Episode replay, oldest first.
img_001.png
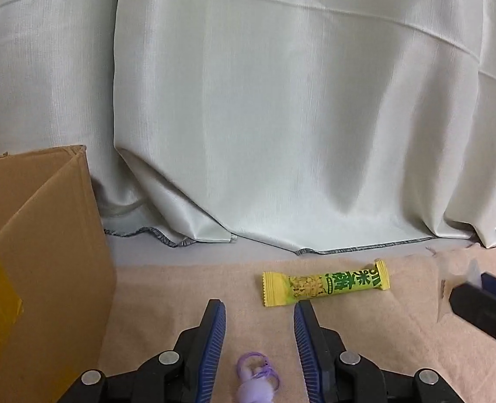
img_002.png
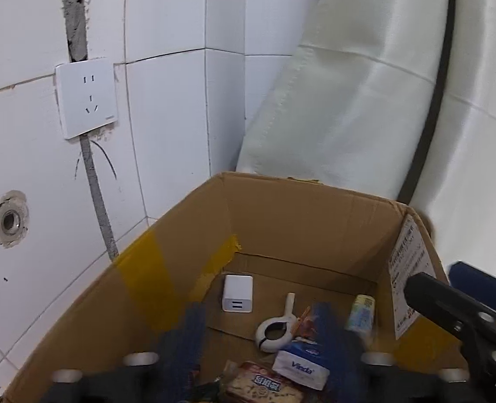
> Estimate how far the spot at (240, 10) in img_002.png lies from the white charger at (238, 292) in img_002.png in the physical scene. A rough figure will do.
40cm.
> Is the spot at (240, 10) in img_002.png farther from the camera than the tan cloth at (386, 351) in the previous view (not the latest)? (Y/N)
Y.
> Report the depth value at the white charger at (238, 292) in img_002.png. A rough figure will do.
33cm.
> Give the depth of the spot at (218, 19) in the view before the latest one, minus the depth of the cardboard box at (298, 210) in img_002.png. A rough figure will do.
-11cm.
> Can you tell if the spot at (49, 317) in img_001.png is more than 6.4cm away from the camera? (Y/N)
Y.
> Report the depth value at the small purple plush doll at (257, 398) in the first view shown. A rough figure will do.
16cm.
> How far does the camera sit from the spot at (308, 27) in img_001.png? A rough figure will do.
24cm.
